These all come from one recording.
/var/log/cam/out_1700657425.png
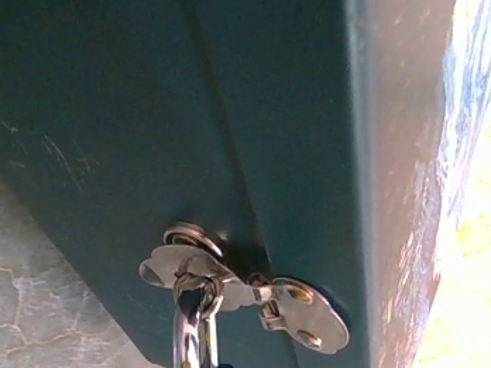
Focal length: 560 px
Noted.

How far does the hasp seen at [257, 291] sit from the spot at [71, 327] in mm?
92 mm
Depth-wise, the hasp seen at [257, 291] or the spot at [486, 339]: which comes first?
the hasp seen at [257, 291]
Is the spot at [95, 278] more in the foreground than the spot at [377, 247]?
no
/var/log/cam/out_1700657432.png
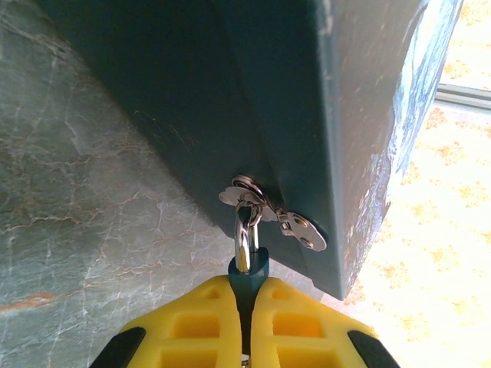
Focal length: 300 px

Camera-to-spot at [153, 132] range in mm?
101 mm
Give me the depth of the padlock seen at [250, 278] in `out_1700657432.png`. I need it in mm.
83 mm
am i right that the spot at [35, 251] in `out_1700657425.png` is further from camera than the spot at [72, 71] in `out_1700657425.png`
yes
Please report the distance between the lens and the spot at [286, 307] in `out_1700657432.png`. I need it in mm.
73 mm
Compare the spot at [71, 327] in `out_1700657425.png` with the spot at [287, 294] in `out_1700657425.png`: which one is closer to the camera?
the spot at [287, 294] in `out_1700657425.png`
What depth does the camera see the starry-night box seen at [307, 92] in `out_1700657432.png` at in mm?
50 mm
